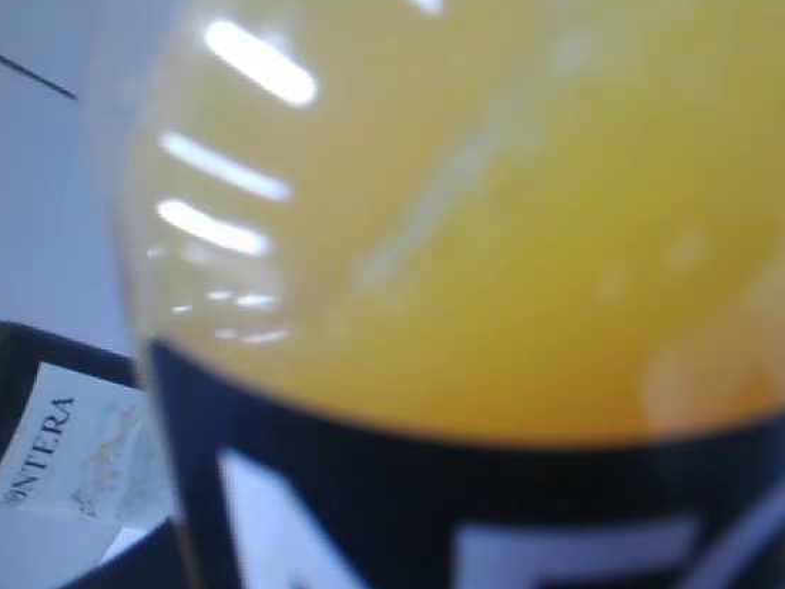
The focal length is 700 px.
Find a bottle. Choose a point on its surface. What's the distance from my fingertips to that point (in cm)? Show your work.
Where the fingertips would meet: pixel (460, 473), depth ≈ 12.0 cm
Bottle: pixel (74, 451), depth ≈ 22.6 cm
Forward = object depth - fingertip depth = 22.6 - 12.0 = 10.6 cm
Right of the fingertips ≈ -12.2 cm
Down from the fingertips ≈ 2.1 cm
Straight-line distance = √(forward² + right² + down²) = √(10.6² + (-12.2)² + 2.1²) = 16.3 cm
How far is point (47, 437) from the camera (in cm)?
22.1
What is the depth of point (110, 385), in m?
0.237
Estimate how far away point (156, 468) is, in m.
0.244
